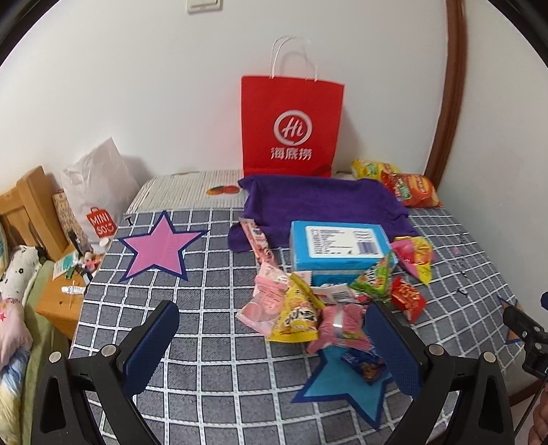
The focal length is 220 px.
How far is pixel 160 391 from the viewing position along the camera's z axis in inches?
6.98

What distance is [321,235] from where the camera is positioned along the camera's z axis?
33.0cm

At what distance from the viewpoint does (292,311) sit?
242mm

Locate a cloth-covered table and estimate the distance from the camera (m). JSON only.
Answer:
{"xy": [211, 386], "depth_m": 0.194}

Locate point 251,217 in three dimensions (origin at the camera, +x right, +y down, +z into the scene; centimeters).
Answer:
(-4.0, -0.9, 38.9)

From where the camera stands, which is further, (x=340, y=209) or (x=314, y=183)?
(x=314, y=183)

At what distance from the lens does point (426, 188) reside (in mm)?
526

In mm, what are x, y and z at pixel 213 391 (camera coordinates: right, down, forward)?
(-68, 186, 189)

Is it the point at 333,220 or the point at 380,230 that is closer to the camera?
the point at 380,230

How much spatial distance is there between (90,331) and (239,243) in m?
0.291

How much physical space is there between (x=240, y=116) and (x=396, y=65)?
50.9cm

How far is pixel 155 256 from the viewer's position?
1.162ft

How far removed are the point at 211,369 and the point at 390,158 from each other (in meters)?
0.778

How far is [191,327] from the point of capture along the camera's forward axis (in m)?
0.258

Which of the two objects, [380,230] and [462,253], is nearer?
[380,230]

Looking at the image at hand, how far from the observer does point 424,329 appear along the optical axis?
0.825 ft

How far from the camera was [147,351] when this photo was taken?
6.6cm

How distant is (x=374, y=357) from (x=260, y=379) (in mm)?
138
